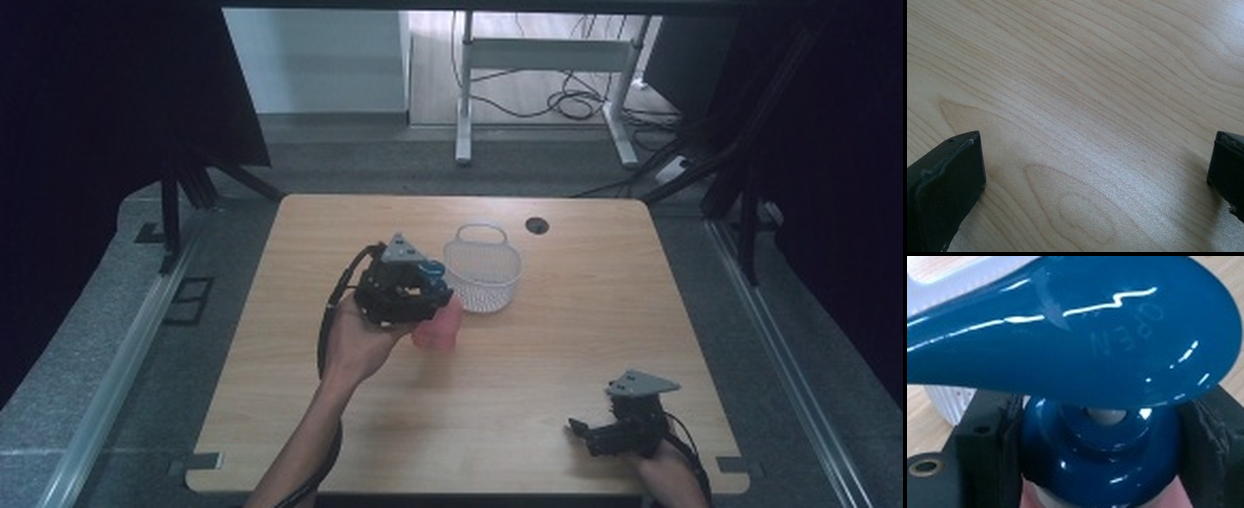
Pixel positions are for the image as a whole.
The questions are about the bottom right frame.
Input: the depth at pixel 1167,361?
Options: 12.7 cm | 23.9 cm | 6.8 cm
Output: 6.8 cm
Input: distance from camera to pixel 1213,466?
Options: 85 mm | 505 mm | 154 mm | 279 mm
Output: 85 mm
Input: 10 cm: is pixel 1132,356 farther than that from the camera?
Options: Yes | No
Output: No
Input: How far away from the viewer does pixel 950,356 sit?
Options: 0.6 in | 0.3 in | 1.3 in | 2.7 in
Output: 2.7 in
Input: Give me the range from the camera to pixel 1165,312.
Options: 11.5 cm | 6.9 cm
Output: 6.9 cm
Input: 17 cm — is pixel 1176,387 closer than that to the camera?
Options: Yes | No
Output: Yes
